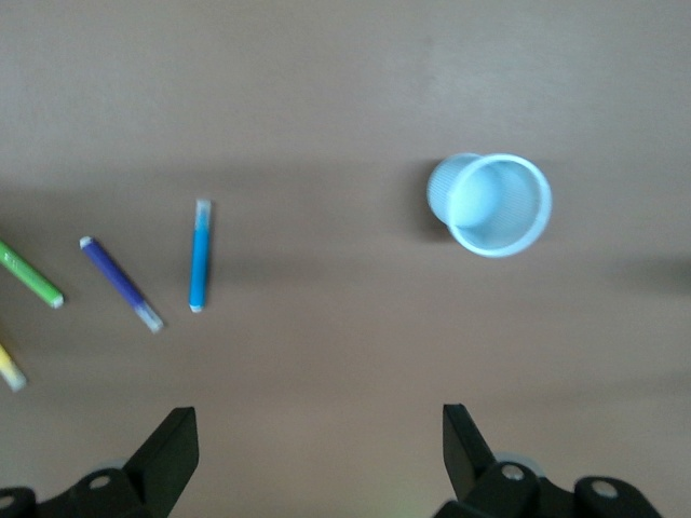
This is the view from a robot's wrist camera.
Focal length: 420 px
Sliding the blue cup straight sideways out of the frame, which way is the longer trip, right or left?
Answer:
left
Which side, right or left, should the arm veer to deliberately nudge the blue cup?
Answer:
right
